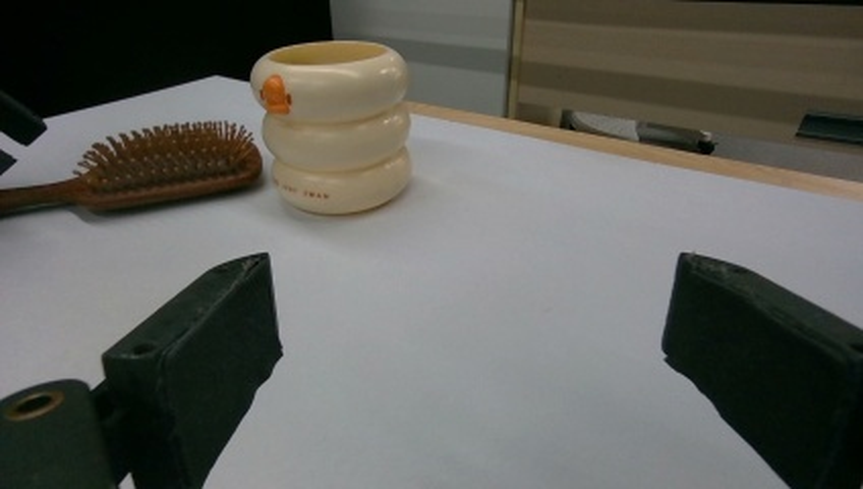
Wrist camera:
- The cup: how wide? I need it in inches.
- 3.8 inches
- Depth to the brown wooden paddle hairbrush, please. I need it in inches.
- 13.2 inches
